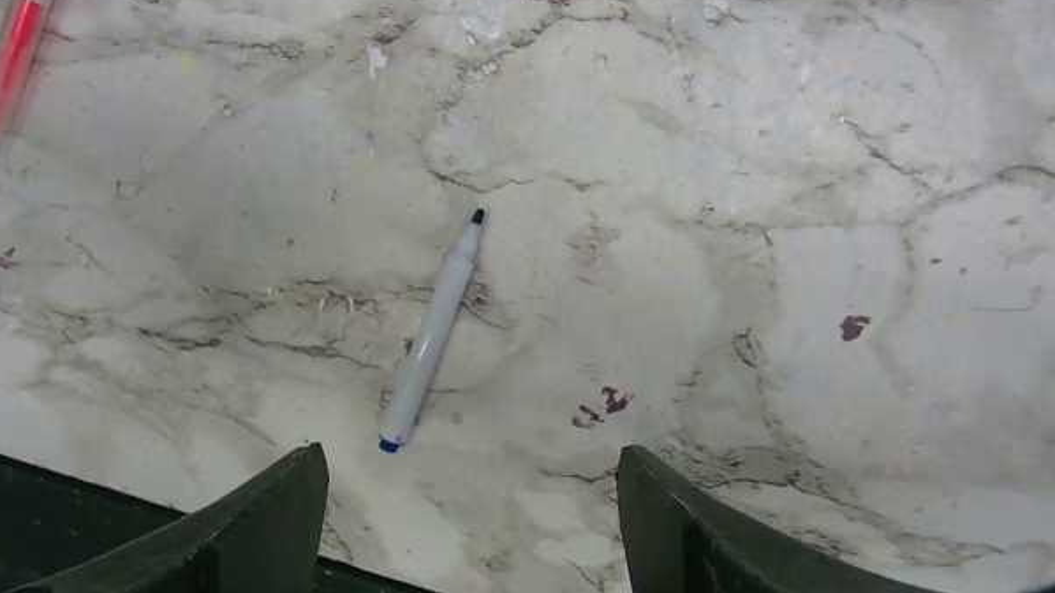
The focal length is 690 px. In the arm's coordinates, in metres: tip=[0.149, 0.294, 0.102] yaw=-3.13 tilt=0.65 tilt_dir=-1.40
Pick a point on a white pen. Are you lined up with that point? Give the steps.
White pen: at (423, 359)
Going straight down, the gripper lands at: (512, 372)
Error right in the picture: about -0.029 m
Error up in the picture: about 0.005 m
Picture right, in the arm's axes = (cos(yaw), sin(yaw)) = (cos(-3.13), sin(-3.13)) = (-1.000, -0.012)
Picture up, in the arm's axes = (-sin(yaw), cos(yaw)) = (0.012, -1.000)
Move = error right * picture right + error up * picture up = -0.029 * (-1.000, -0.012) + 0.005 * (0.012, -1.000) = (0.029, -0.005) m
New position = tip + move = (0.149, 0.294) + (0.029, -0.005) = (0.178, 0.289) m
Length of the move = sqrt(0.029^2 + (-0.005)^2) = 0.029 m
Lined up (within 0.02 m)? 0.029 >= 0.02, so no
